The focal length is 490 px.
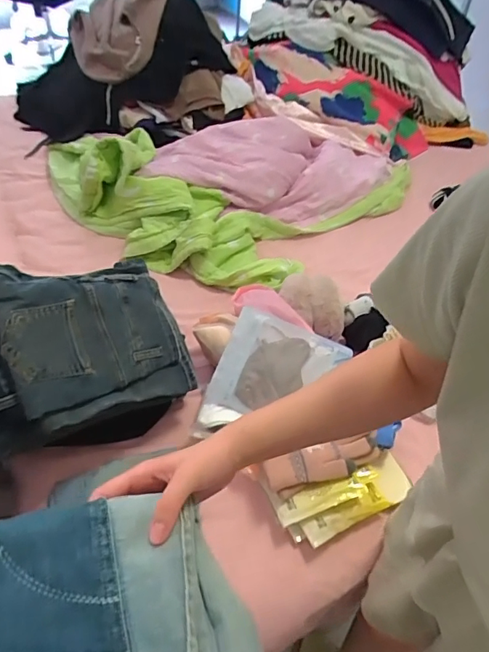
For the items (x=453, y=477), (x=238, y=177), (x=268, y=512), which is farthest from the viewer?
(x=238, y=177)

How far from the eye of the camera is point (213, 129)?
1240 mm

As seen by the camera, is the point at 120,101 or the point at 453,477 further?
the point at 120,101

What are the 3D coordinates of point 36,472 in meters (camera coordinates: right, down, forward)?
(-0.326, 0.230, 0.761)

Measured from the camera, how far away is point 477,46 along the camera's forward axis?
1.647 meters

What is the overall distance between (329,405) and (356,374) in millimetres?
40

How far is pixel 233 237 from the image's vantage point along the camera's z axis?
1.141m

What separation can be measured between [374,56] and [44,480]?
4.770 ft

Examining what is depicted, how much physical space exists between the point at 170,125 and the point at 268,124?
0.945ft

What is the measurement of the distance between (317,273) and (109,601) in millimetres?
1021

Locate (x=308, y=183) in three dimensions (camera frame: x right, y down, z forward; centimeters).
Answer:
(16.7, -37.1, 127.2)

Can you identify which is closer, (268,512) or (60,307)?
(60,307)

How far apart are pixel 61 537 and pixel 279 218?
100.9 cm

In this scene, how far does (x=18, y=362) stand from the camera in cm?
64.5

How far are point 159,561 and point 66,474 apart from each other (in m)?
0.487

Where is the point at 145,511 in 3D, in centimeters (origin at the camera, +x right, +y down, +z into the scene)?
(-7.4, 14.0, 36.6)

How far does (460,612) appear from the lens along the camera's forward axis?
45.0 centimetres

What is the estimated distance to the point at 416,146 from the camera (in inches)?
61.47

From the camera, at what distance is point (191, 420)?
0.869 m

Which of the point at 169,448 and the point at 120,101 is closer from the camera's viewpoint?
the point at 169,448

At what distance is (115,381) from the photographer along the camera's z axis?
0.734 meters

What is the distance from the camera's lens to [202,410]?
0.840m

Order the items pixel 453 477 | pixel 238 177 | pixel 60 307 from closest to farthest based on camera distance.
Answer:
1. pixel 453 477
2. pixel 60 307
3. pixel 238 177
